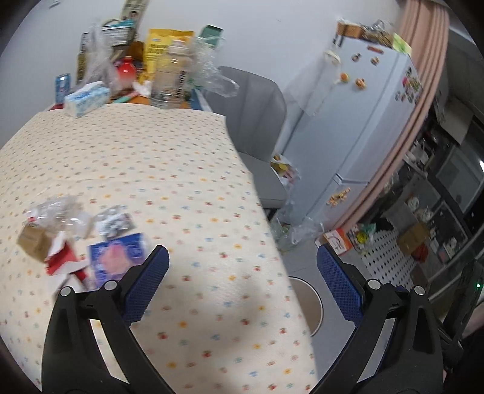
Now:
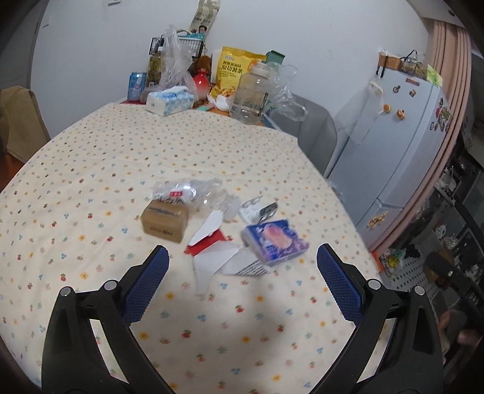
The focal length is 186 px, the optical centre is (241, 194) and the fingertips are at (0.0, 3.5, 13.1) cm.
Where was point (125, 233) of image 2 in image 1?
[16, 256]
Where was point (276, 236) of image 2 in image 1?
[115, 258]
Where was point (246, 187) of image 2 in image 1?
[118, 191]
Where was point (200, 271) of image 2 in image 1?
[54, 291]
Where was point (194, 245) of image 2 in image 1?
[50, 266]
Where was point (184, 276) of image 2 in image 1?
[45, 295]
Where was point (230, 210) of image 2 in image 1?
[81, 226]
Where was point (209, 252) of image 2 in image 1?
[57, 274]
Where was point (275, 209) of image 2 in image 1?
[128, 221]
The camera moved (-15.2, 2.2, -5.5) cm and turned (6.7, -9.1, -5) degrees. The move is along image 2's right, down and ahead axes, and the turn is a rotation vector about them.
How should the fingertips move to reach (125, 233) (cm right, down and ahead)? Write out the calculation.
Match in image 1: (16, 256)
Lens distortion: too large to triangulate
Depth by eye ≈ 17.4 cm
Right of the camera ≈ -12.9 cm
Down from the camera ≈ 4.4 cm
From the fingertips = (right, down, depth) - fingertips = (-12.9, 4.4, 17.4) - (0.0, 3.5, 13.1) = (-12.9, 0.9, 4.3) cm
Between the fingers? no
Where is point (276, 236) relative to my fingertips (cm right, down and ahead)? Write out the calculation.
Match in image 1: (115, 258)
Lens distortion: too large to triangulate
Depth by eye ≈ 21.4 cm
Right of the camera ≈ 4.1 cm
Down from the camera ≈ 5.0 cm
From the fingertips = (right, down, depth) - fingertips = (4.1, 5.0, 21.4) - (0.0, 3.5, 13.1) = (4.1, 1.5, 8.3) cm
Between the fingers? no
